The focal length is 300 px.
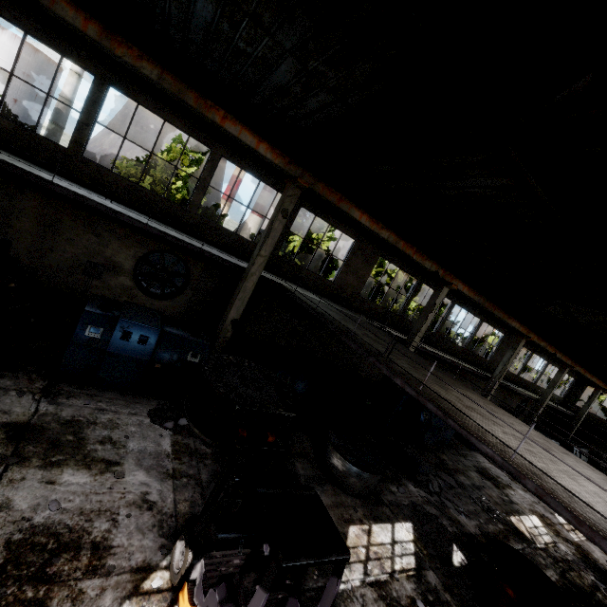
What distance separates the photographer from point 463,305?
2200cm

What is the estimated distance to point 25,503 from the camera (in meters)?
4.70

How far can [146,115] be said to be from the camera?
64.2 meters

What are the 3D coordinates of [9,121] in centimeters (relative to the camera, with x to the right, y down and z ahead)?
(-926, -571, 955)

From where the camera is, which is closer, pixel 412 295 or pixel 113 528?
pixel 113 528

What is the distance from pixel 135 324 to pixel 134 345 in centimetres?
55

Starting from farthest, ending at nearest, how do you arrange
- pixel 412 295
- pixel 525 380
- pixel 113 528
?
pixel 525 380 > pixel 412 295 > pixel 113 528

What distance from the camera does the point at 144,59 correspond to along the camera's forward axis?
8.14 m

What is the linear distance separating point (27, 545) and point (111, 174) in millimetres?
11015

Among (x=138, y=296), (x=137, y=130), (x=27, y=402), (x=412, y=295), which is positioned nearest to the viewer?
(x=27, y=402)

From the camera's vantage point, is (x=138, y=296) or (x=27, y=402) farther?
(x=138, y=296)

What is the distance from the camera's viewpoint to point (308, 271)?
51.8 feet

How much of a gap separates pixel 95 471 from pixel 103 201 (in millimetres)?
8061

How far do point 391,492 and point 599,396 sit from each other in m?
49.8

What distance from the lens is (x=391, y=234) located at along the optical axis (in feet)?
44.2

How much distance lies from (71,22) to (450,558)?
16.6 meters

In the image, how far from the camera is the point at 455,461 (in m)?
14.9

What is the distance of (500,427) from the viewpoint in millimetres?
6383

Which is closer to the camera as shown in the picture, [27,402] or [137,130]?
[27,402]

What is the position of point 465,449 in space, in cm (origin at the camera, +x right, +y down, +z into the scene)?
(927, 835, 1741)

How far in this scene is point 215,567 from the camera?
4395mm

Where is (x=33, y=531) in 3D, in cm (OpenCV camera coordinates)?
(-393, 332, 442)

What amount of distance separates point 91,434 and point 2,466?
147cm
